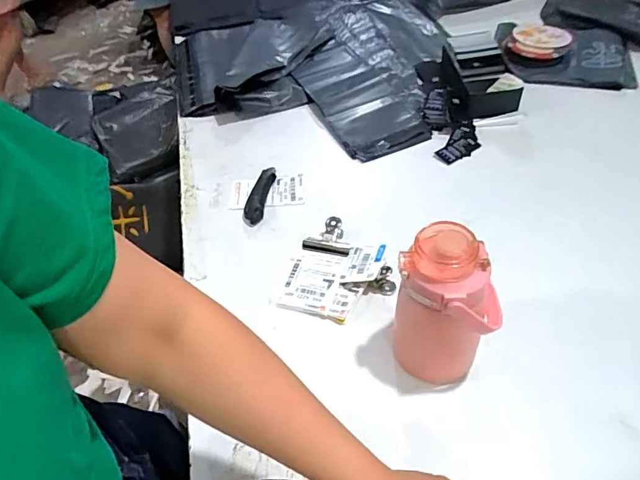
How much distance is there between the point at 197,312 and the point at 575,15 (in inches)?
49.17

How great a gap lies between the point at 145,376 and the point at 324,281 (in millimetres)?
366

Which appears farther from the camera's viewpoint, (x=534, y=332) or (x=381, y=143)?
(x=381, y=143)

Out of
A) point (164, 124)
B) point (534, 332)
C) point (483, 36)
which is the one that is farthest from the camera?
point (164, 124)

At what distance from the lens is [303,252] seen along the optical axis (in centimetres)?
70.5

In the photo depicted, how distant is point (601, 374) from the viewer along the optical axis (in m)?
0.55

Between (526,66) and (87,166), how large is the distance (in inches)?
40.98

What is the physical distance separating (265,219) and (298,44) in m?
0.59

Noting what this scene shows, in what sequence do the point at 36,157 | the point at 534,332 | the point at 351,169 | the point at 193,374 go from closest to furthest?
the point at 36,157 < the point at 193,374 < the point at 534,332 < the point at 351,169

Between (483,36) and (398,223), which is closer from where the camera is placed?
(398,223)

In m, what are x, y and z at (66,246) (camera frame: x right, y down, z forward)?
(-0.135, 0.003, 0.249)

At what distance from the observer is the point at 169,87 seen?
1.69 meters

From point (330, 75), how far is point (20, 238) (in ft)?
3.04

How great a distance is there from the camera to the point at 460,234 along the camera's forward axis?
0.47 metres

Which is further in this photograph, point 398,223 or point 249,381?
point 398,223

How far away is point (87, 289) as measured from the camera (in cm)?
26.1

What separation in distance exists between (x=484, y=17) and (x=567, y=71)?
38.6cm

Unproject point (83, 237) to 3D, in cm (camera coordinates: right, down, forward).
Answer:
(-13.1, -0.2, 25.9)

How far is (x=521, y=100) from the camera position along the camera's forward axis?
0.92 m

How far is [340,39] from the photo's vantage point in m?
1.19

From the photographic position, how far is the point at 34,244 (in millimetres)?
234

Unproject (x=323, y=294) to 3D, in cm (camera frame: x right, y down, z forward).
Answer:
(0.5, 7.6, 64.7)

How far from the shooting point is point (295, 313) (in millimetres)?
642
